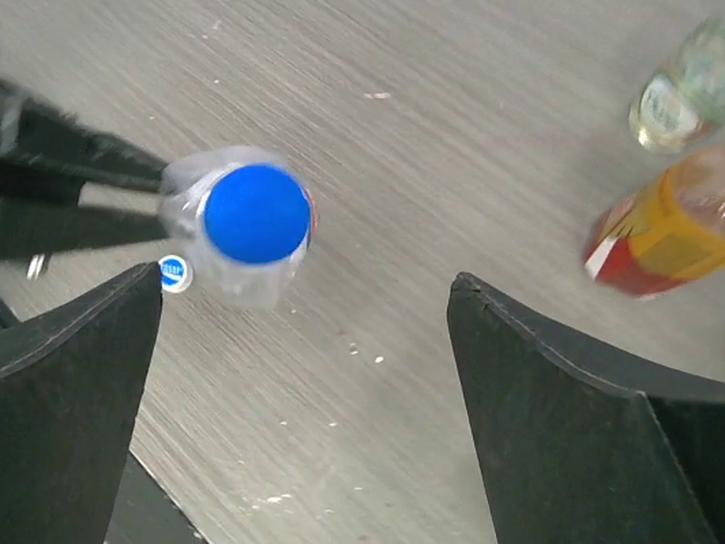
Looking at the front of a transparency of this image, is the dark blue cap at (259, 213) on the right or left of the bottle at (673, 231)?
Left.
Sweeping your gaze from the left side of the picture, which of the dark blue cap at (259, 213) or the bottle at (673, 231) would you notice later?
The bottle.
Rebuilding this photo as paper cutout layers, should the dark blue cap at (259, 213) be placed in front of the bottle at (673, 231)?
Yes.
